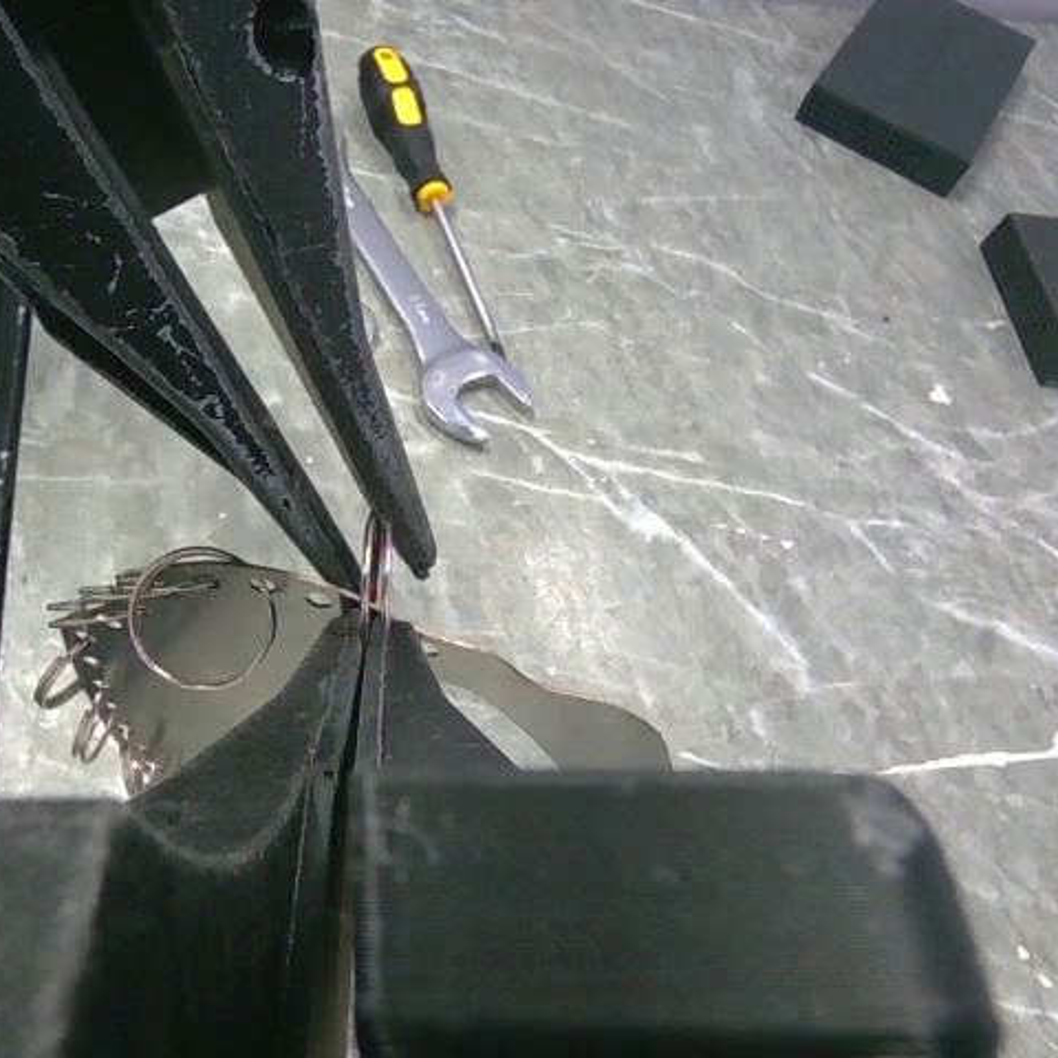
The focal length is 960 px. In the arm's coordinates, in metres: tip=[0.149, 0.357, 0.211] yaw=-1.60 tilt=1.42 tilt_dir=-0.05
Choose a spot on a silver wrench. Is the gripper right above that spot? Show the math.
Silver wrench: pixel (459, 364)
Going straight down, the gripper lands at: (313, 888)
Error right in the picture ~ 0.052 m
Error up in the picture ~ 0.223 m
Picture right, in the arm's axes = (cos(yaw), sin(yaw)) = (cos(-1.60), sin(-1.60)) = (-0.029, -1.000)
Picture up, in the arm's axes = (-sin(yaw), cos(yaw)) = (1.000, -0.029)
Move = error right * picture right + error up * picture up = 0.052 * (-0.029, -1.000) + 0.223 * (1.000, -0.029) = (0.221, -0.058) m
Target = tip + move = (0.149, 0.357) + (0.221, -0.058) = (0.370, 0.299) m
Length of the move = sqrt(0.221**2 + (-0.058)**2) = 0.228 m
Lined up (within 0.02 m)? 0.228 >= 0.02, so no
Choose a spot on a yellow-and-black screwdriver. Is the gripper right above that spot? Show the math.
Yellow-and-black screwdriver: pixel (389, 82)
Going straight down, the gripper lands at: (313, 888)
Error right in the picture ~ 0.014 m
Error up in the picture ~ 0.385 m
Picture right, in the arm's axes = (cos(yaw), sin(yaw)) = (cos(-1.60), sin(-1.60)) = (-0.029, -1.000)
Picture up, in the arm's axes = (-sin(yaw), cos(yaw)) = (1.000, -0.029)
Move = error right * picture right + error up * picture up = 0.014 * (-0.029, -1.000) + 0.385 * (1.000, -0.029) = (0.385, -0.025) m
Target = tip + move = (0.149, 0.357) + (0.385, -0.025) = (0.534, 0.332) m
Length of the move = sqrt(0.385**2 + (-0.025)**2) = 0.386 m
Lined up (within 0.02 m)? 0.386 >= 0.02, so no
